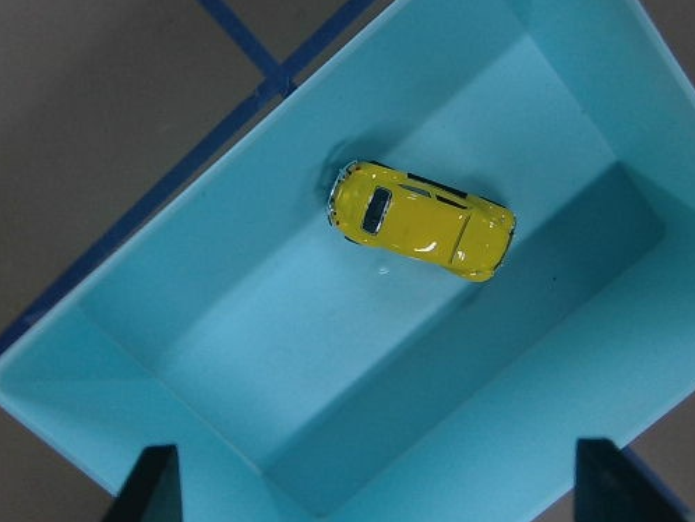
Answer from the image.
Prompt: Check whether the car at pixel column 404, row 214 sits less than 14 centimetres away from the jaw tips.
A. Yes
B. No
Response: B

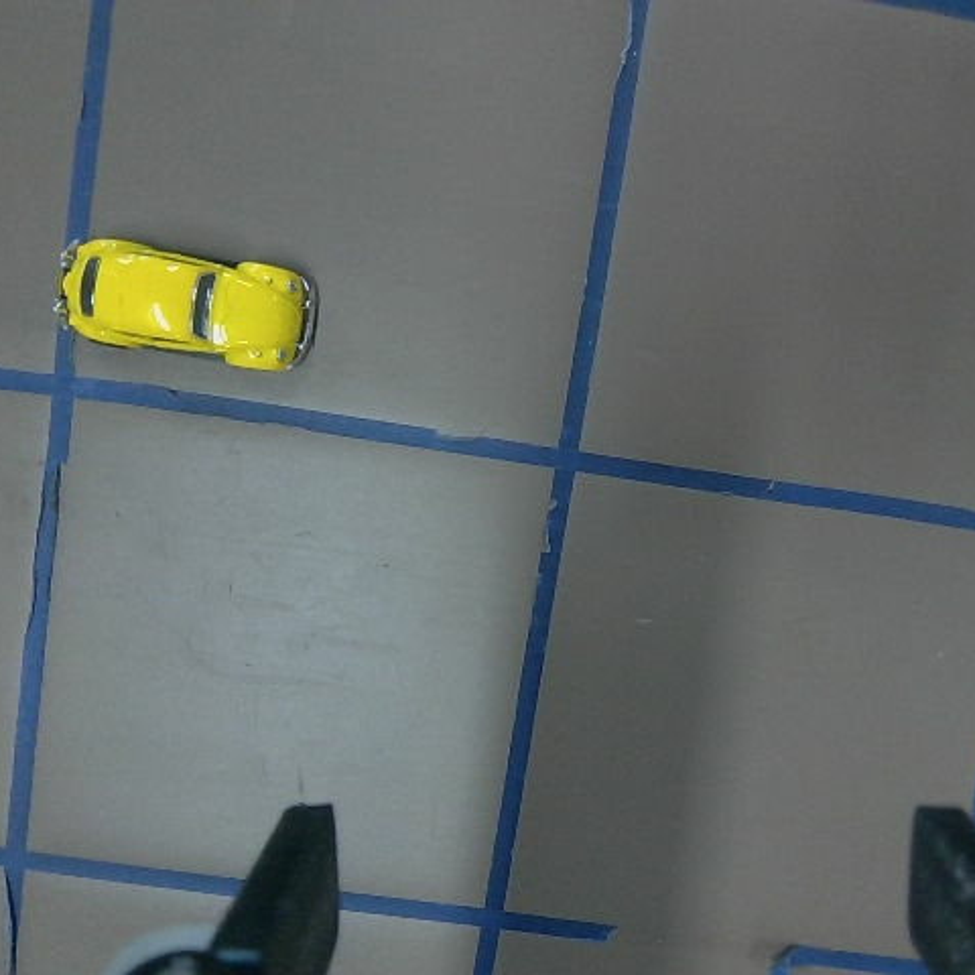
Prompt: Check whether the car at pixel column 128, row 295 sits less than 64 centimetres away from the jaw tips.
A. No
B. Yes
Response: B

